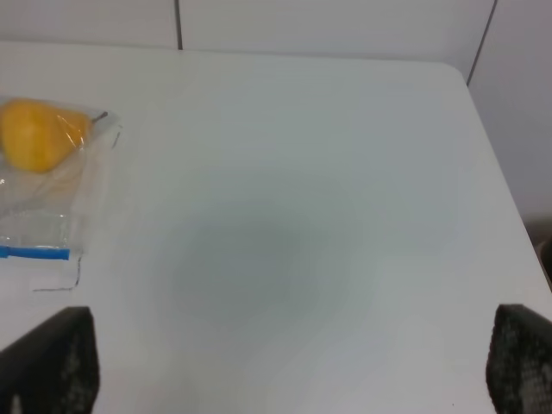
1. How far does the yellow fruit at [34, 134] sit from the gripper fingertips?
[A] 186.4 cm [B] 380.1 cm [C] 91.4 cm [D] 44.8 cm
[D] 44.8 cm
